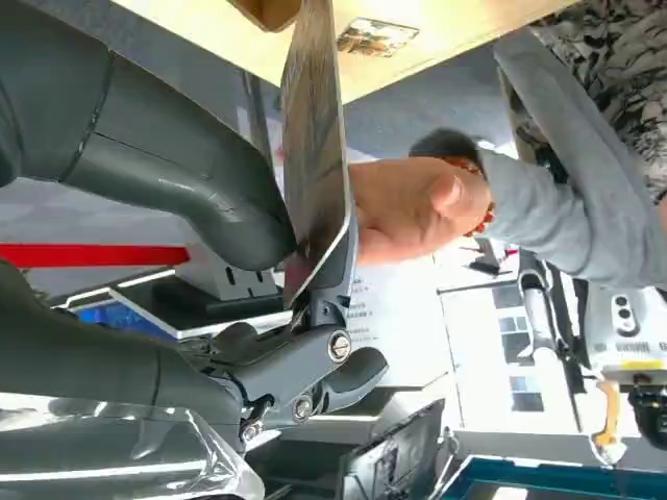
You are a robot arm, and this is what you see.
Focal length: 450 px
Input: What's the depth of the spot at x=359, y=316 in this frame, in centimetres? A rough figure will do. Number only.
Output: 599
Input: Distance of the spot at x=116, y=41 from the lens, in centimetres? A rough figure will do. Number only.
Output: 161
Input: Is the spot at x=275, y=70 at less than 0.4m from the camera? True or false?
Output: false
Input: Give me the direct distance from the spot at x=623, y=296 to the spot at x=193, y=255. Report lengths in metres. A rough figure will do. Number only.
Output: 1.45
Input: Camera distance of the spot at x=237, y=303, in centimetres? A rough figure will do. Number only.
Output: 114
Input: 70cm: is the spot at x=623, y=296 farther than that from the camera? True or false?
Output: true
